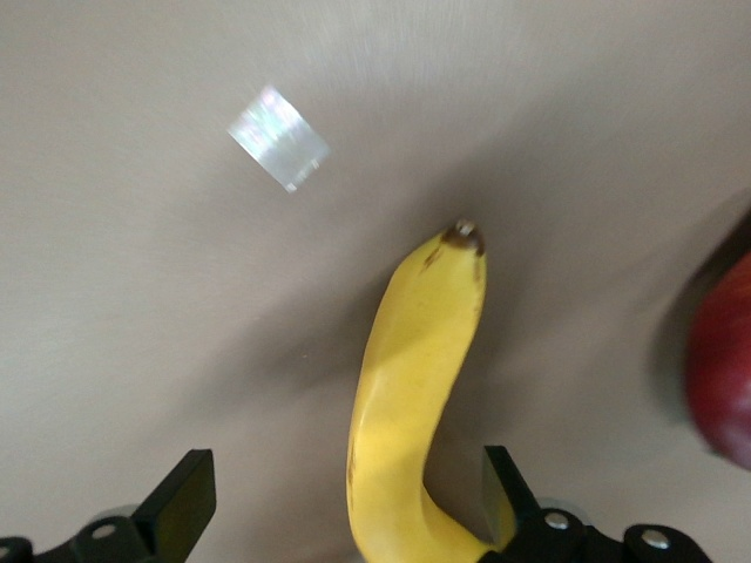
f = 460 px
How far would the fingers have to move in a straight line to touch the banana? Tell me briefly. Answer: Around 6.3 cm to the banana.
